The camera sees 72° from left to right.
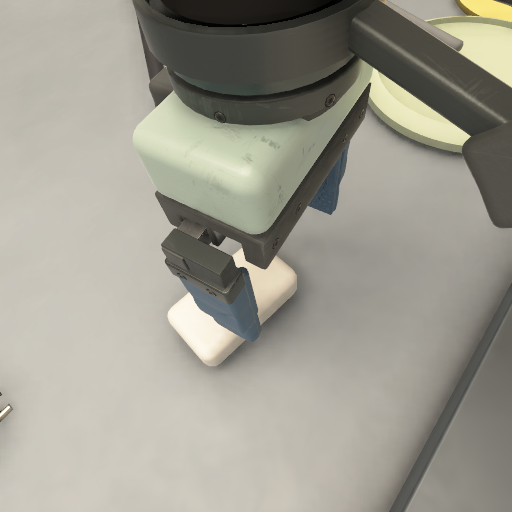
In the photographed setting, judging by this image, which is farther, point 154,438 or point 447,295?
point 447,295

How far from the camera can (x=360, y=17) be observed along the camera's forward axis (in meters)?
0.081

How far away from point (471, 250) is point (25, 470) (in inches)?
13.94

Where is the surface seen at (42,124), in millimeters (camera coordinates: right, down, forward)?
(-250, -154, 412)

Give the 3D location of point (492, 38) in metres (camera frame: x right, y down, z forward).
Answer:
(0.261, -0.240, 0.389)

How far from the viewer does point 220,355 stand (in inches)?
9.23

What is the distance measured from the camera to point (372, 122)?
0.358 meters

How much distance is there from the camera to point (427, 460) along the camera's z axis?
0.191 meters

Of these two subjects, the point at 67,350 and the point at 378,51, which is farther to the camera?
the point at 67,350

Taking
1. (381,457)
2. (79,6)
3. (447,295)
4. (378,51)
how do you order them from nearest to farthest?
(378,51) → (381,457) → (447,295) → (79,6)

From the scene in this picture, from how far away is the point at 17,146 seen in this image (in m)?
0.397

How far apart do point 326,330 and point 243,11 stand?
21.5 cm

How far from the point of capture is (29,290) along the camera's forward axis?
0.982 feet

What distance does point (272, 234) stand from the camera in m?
0.123

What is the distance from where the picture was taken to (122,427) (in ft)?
0.779

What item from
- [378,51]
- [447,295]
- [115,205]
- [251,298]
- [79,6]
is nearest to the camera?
[378,51]

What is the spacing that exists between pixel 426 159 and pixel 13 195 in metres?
0.408

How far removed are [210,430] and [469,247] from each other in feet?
0.778

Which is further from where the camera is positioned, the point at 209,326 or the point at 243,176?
the point at 209,326

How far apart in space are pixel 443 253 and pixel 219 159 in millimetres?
240

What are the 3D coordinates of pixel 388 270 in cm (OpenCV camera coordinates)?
(10.3, 1.1, 27.5)

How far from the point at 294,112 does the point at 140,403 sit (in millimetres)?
223

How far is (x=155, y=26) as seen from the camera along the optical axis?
0.280 ft
